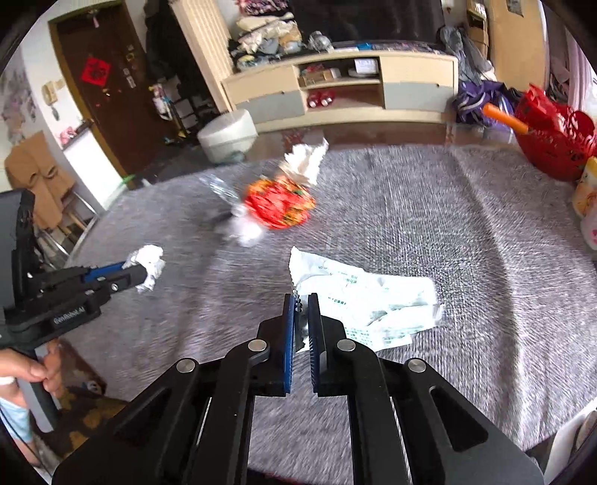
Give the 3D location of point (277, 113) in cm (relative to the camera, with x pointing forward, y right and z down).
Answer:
(131.2, -13.7, -85.8)

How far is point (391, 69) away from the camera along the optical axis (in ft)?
3.03

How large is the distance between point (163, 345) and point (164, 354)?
0.037 feet

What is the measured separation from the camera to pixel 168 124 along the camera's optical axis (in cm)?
180.9

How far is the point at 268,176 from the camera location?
1.082 feet

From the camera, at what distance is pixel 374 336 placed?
0.13 meters

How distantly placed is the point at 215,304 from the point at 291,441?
0.14 metres

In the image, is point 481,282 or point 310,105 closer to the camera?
point 481,282

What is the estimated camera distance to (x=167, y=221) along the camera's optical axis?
0.33 meters

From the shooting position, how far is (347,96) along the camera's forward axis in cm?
132.0

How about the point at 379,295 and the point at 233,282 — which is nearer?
the point at 379,295

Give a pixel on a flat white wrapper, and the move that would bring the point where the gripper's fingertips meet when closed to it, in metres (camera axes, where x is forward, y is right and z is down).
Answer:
(368, 302), offset (0.010, 0.043, 0.000)

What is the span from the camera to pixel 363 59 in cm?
94.7

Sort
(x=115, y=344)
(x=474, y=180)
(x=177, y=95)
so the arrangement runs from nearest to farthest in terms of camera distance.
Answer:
(x=115, y=344) < (x=474, y=180) < (x=177, y=95)

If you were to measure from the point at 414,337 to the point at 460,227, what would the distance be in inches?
5.13

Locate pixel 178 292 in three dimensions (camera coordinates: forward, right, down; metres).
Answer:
(0.233, -0.136, 0.053)

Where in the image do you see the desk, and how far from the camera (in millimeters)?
(466, 224), 196 millimeters

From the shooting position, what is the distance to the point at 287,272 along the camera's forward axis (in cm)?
21.6

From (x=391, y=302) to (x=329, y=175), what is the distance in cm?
20.5
